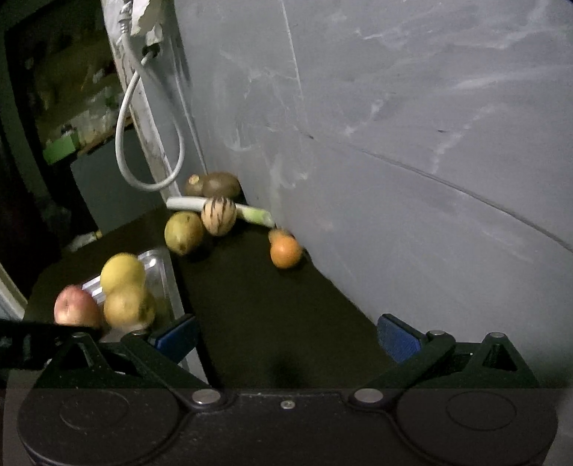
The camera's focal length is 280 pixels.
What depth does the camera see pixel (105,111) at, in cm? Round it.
~148 centimetres.
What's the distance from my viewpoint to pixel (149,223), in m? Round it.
~0.47 metres.
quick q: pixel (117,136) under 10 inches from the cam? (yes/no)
No.
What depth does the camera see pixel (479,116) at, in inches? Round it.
~3 inches.
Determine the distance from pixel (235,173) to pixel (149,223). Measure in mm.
~185 millimetres.
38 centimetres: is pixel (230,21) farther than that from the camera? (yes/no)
No.
